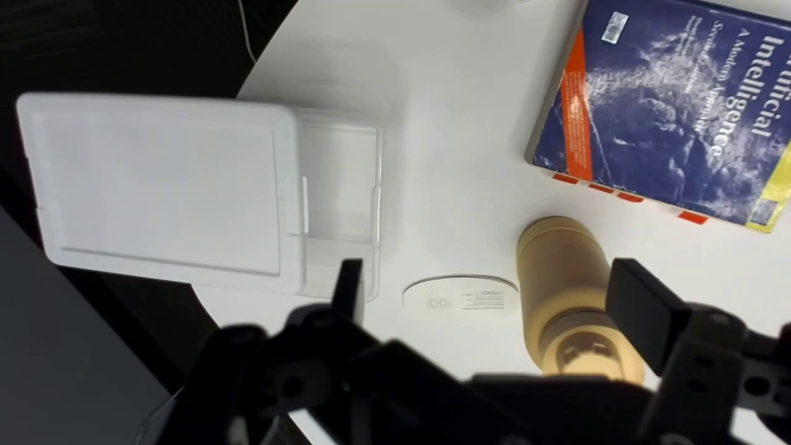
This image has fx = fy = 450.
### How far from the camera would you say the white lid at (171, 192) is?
480 mm

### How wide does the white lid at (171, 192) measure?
199 mm

